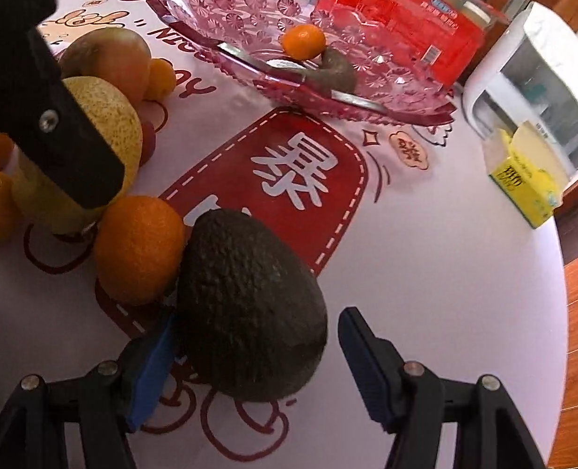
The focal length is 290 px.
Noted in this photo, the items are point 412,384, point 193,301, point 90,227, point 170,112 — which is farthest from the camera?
point 170,112

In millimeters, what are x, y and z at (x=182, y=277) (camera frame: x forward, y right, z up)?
(97, -38, -16)

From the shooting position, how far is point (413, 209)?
0.721 feet

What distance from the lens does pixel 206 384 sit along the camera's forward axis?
0.368 ft

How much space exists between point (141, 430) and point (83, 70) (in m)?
0.178

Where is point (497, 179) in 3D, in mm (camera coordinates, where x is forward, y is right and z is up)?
(325, 301, 77)

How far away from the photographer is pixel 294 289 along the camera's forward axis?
0.093 meters

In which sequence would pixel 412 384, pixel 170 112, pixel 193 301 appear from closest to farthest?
pixel 412 384, pixel 193 301, pixel 170 112

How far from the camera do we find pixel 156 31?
22.7 centimetres

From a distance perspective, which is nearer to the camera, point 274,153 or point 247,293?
point 247,293

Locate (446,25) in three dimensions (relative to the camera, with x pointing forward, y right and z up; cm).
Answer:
(32.9, 27.5, 34.5)

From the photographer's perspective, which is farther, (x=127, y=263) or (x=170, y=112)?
(x=170, y=112)

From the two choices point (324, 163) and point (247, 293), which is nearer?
point (247, 293)

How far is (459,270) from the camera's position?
211 mm

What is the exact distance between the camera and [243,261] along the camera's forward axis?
93mm

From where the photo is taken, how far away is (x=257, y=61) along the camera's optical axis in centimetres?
12.2

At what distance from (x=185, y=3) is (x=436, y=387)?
0.296 meters

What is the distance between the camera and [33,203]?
0.077 m

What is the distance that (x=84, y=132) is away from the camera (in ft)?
0.184

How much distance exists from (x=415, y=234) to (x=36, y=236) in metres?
0.251

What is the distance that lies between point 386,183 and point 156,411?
220 mm

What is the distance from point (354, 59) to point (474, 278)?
261mm

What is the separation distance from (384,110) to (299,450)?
7.17 inches
